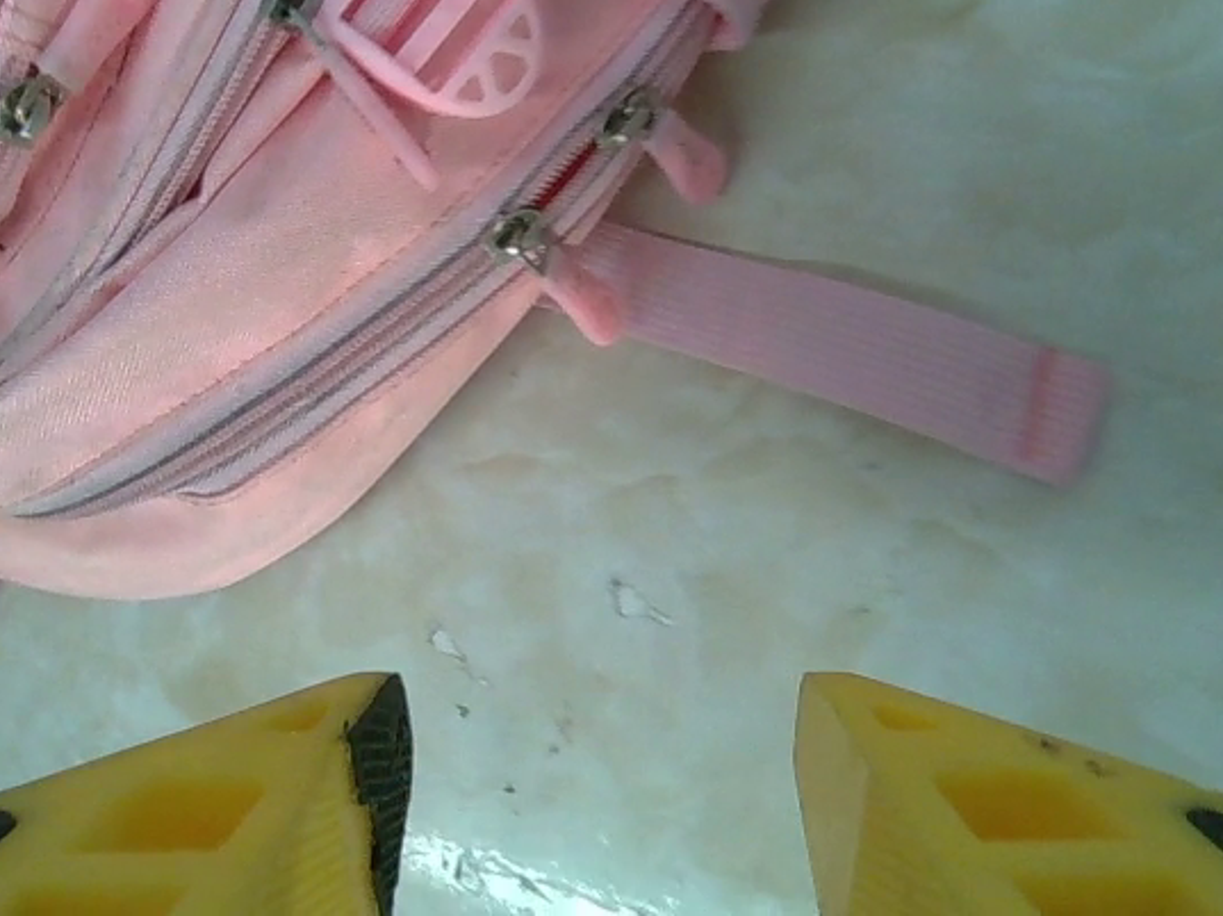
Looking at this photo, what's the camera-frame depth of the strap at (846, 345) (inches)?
About 7.9 inches
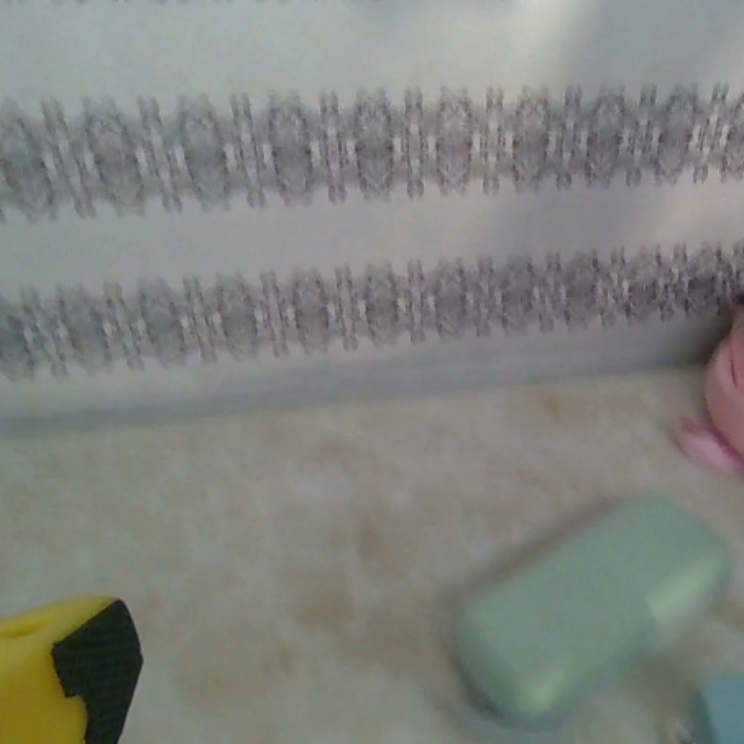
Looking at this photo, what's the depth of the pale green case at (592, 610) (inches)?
About 13.8 inches
